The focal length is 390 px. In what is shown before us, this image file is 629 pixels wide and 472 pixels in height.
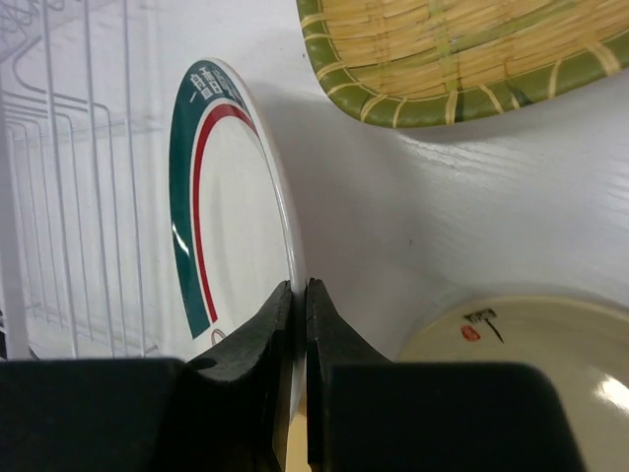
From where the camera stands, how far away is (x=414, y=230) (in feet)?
0.661

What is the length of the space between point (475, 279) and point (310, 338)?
0.124m

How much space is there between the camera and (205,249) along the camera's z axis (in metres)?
0.265

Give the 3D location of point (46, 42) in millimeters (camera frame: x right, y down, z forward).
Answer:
(-273, -197, 396)

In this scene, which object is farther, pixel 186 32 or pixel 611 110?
pixel 186 32

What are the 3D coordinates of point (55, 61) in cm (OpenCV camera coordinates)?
(-26.1, -17.6, 39.0)

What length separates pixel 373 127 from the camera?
0.682ft

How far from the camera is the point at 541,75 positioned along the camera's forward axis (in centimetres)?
13.9

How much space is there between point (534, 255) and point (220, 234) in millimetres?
179

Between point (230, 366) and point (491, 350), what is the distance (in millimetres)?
154

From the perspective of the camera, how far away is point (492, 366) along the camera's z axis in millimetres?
34

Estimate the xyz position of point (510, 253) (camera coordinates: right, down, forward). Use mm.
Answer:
(89, 8, 177)

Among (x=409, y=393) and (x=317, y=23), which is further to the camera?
(x=317, y=23)

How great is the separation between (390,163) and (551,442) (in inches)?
7.23

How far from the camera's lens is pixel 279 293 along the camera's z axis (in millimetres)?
128

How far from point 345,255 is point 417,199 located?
0.053m

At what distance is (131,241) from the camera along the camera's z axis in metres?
0.348

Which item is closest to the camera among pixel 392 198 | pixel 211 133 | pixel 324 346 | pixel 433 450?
pixel 433 450

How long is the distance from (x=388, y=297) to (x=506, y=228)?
0.070 m

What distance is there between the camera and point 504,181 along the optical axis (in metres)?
0.175

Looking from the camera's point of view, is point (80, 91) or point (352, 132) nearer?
point (352, 132)

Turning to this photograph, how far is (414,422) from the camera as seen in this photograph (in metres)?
0.031

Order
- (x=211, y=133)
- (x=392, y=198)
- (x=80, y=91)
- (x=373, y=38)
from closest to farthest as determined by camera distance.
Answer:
(x=373, y=38) < (x=392, y=198) < (x=211, y=133) < (x=80, y=91)
